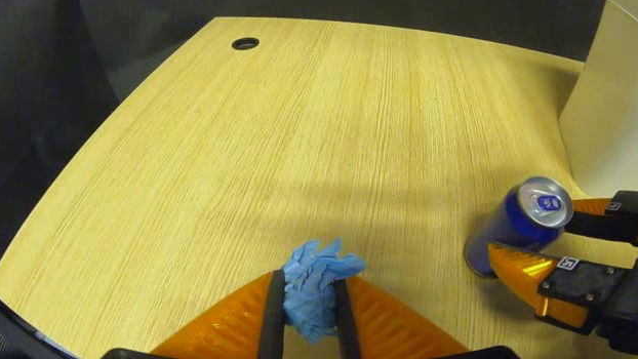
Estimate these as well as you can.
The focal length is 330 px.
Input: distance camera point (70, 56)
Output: 597 millimeters, roughly.
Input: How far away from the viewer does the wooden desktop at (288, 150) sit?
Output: The camera is 375 millimeters from the wooden desktop at (288, 150).
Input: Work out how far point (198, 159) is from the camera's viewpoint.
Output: I'd estimate 366 millimeters.
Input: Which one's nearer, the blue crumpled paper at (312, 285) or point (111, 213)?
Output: That would be the blue crumpled paper at (312, 285).
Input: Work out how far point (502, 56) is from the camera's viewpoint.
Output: Depth: 548 millimeters.
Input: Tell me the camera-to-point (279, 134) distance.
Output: That's 394 millimeters.
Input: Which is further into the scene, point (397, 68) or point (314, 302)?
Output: Point (397, 68) lies farther out.
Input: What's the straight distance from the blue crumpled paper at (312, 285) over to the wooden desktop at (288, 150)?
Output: Just about 260 millimeters.
